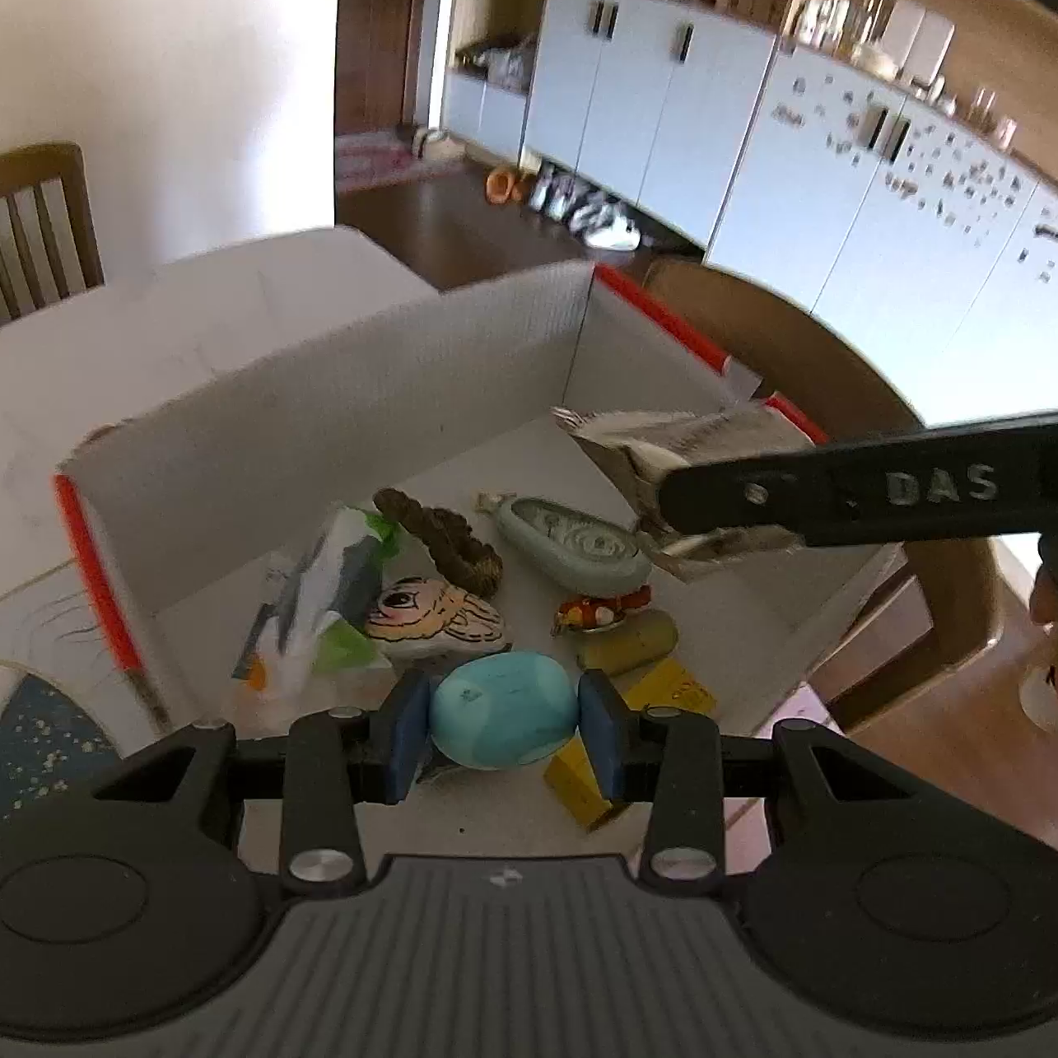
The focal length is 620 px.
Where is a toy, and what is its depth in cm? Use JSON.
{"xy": [502, 710], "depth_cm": 12.5}
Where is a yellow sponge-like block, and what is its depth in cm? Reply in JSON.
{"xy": [667, 684], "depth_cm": 24.9}
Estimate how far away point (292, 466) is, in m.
0.27
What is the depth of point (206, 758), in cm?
8.1
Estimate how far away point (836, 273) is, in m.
1.47
